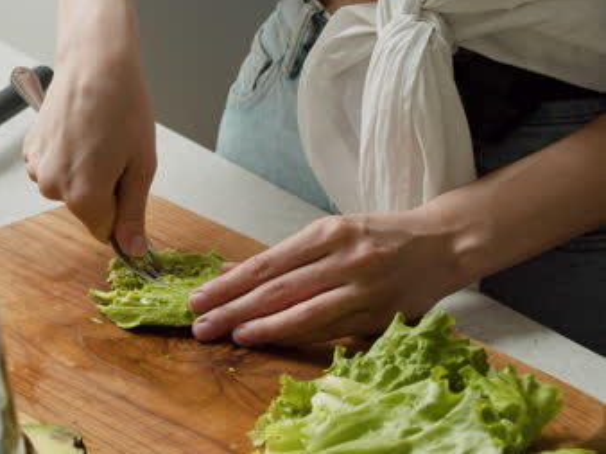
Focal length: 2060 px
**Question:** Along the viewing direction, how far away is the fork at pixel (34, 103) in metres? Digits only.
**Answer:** 1.32

